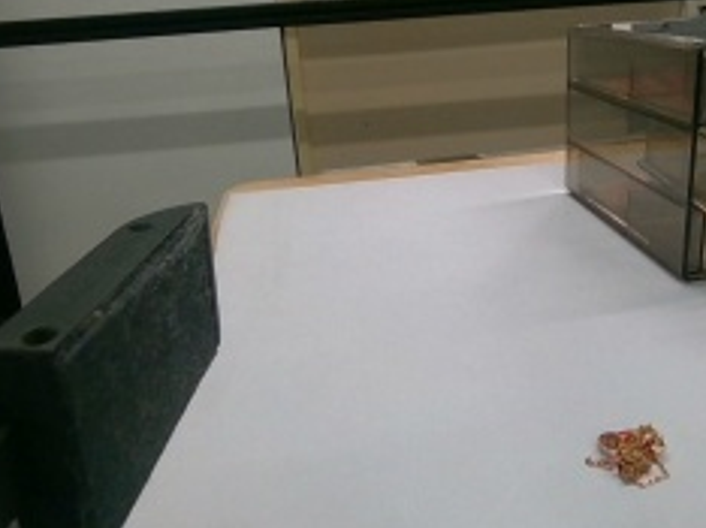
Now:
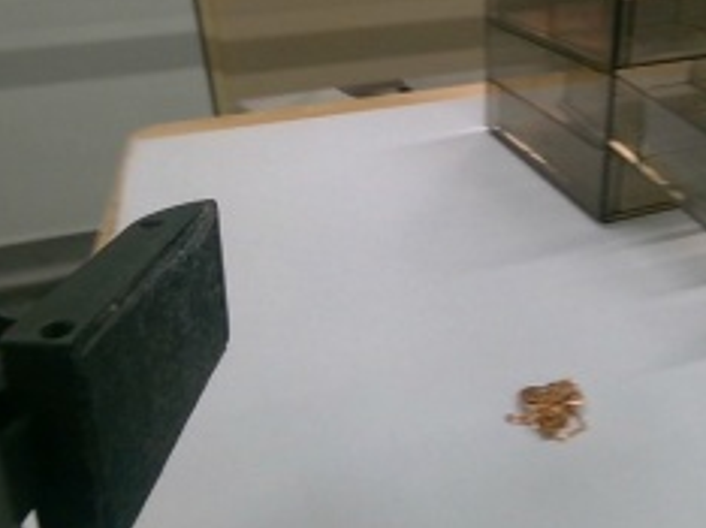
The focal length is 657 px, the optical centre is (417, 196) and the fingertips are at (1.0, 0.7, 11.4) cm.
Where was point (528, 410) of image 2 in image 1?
[608, 454]
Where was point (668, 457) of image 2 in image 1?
out of view
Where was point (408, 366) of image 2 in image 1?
[485, 407]
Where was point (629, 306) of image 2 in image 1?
out of view
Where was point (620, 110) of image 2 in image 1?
[702, 166]
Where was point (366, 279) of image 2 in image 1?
[444, 325]
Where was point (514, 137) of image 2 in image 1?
[595, 200]
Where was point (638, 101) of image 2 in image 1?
out of view
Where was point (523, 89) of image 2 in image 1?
[603, 149]
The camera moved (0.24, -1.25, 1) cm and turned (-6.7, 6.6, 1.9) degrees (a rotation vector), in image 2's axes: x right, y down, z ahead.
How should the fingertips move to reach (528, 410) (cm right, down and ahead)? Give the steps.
Same point in image 1: (608, 454)
Lens distortion: small
Corrected for the turn = (608, 454) rotated by (6.7, -6.6, -1.9) degrees = (529, 359)
Parallax in y = 359 - 410 = -51 px
Pixels from centre = 359 - 196 = 163 px
Depth = (focal length · move down - pixels from centre · move ahead) / parallax = (657 · (-1.25) - 163 · 1) / (-51) = (-821.25 - 163) / (-51) = -984.25 / (-51) = 19.3 cm
Right of the camera = (x - centre x) · depth / focal length = (528 - 417) · 19.3 / 657 = 3.3 cm
Down from the camera = (y - centre y) · depth / focal length = (410 - 196) · 19.3 / 657 = 6.3 cm
From the fingertips = (right, down, depth) - fingertips = (3.3, 6.3, 19.3) - (1.0, 0.7, 11.4) = (2.3, 5.6, 7.9) cm
If I closed now, would that point be between the fingertips? no
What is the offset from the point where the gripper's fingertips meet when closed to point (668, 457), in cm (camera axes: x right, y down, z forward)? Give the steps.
Same point in image 1: out of view, so can't triangulate
Depth ≈ 17.8 cm
Right of the camera = (x - centre x) · depth / focal length = (668 - 417) · 17.8 / 657 = 6.8 cm
Down from the camera = (y - centre y) · depth / focal length = (457 - 196) · 17.8 / 657 = 7.1 cm
From the fingertips = (right, down, depth) - fingertips = (6.8, 7.1, 17.8) - (1.0, 0.7, 11.4) = (5.8, 6.4, 6.4) cm
If I closed now, would that point be between the fingertips? no
